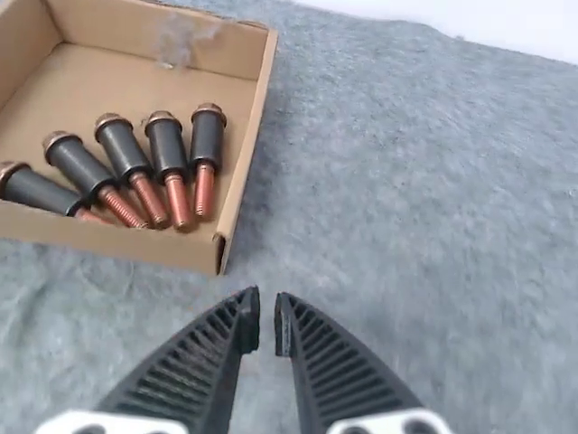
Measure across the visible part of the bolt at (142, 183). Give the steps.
Actual size ≈ 7.2 cm
Edges: (103, 114), (166, 226)
Apparent size = sqrt((166 - 103)^2 + (226 - 114)^2) = 129 px
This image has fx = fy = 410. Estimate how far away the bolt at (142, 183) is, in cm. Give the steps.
Depth = focal length * actual size / apparent size = 410 * 7.2 / 129 = 22.9 cm
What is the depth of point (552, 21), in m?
0.368
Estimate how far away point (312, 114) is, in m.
0.262
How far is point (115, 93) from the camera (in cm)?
26.1
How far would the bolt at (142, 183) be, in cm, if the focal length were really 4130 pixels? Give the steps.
Depth = focal length * actual size / apparent size = 4130 * 7.2 / 129 = 230.5 cm
